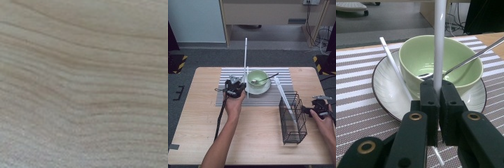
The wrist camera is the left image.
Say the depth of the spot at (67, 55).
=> 124 mm
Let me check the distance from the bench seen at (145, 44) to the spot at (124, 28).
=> 11 mm
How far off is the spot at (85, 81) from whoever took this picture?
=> 119 mm
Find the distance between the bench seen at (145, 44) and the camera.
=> 130 mm
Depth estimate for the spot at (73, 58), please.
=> 123 mm
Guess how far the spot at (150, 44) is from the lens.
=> 130 mm
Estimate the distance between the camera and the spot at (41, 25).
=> 130 mm
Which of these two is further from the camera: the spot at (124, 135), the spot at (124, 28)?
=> the spot at (124, 28)
